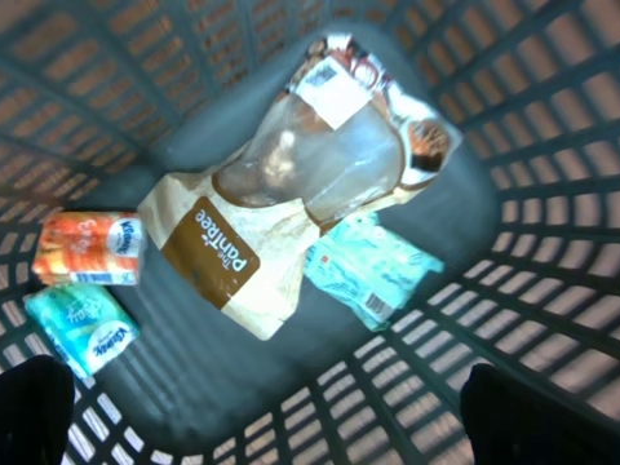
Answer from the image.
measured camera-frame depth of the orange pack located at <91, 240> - 0.319 metres
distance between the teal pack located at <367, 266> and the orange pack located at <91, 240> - 0.214 metres
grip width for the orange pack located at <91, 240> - 0.074 metres
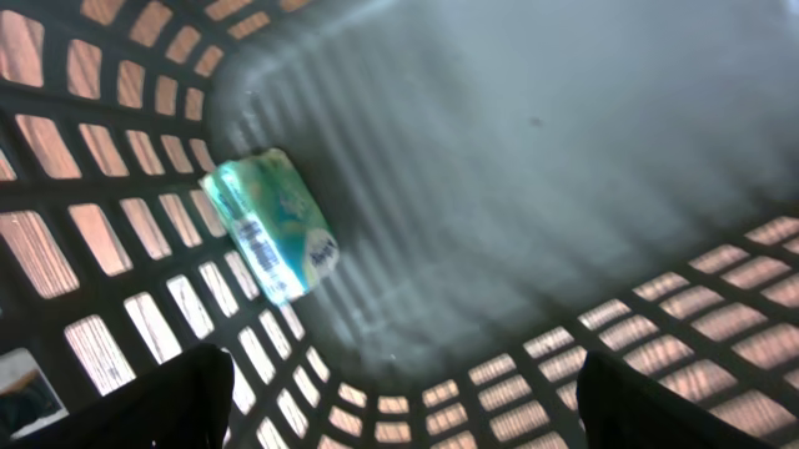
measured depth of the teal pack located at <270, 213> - 0.201 metres
